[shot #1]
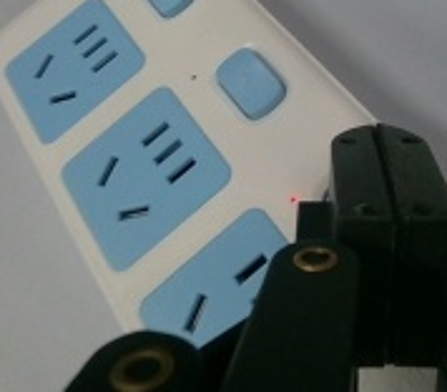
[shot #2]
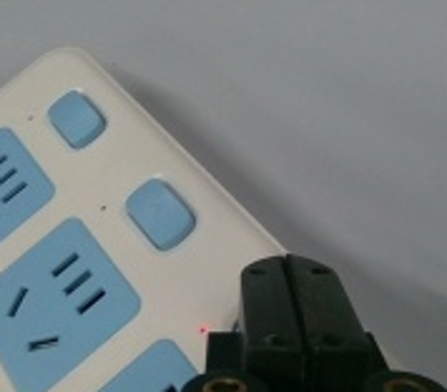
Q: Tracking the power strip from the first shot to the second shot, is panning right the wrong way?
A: Yes.
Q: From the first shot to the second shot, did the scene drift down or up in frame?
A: Down.
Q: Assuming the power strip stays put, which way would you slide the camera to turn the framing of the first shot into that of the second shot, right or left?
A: Right.
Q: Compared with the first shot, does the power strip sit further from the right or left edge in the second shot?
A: Right.
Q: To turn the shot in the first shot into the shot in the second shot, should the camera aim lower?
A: No.
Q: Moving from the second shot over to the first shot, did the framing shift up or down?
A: Down.
